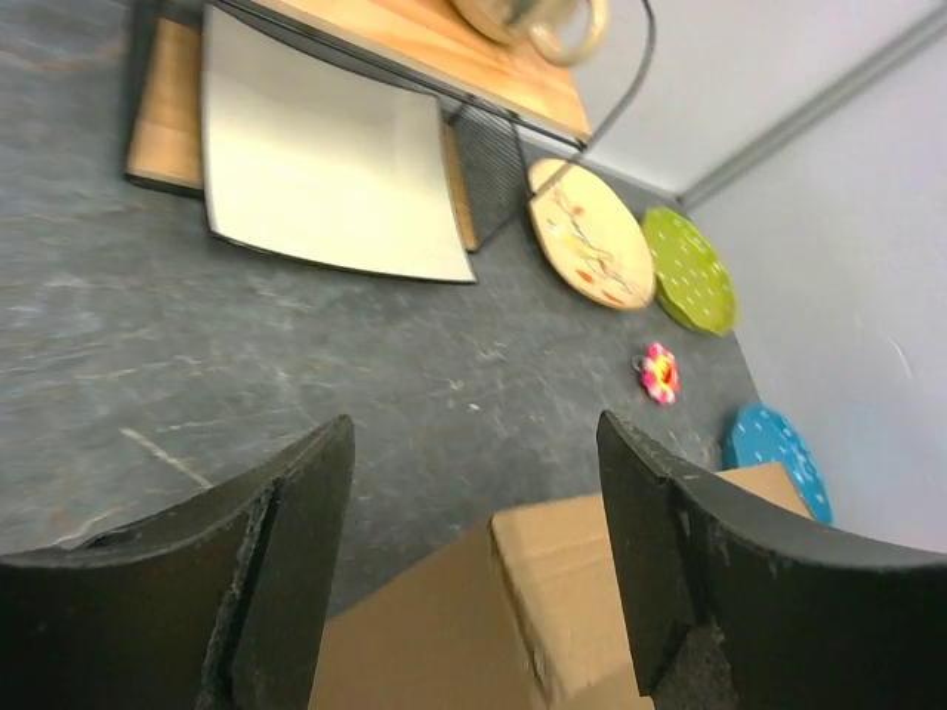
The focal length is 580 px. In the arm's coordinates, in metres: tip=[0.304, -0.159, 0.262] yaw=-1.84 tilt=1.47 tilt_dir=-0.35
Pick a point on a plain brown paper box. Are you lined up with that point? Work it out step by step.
Plain brown paper box: at (505, 621)
Going straight down, the gripper lands at: (223, 588)
Error right in the picture ≈ 0.044 m
Error up in the picture ≈ -0.037 m
Picture right, in the arm's axes = (cos(yaw), sin(yaw)) = (cos(-1.84), sin(-1.84)) = (-0.266, -0.964)
Picture up, in the arm's axes = (-sin(yaw), cos(yaw)) = (0.964, -0.266)
Move = error right × picture right + error up × picture up = 0.044 × (-0.266, -0.964) + (-0.037) × (0.964, -0.266) = (-0.047, -0.033) m
New position = tip + move = (0.304, -0.159) + (-0.047, -0.033) = (0.257, -0.192) m
Length of the move = √((-0.047)² + (-0.033)²) = 0.057 m
Lined up (within 0.02 m)? 0.057 ≥ 0.02, so no
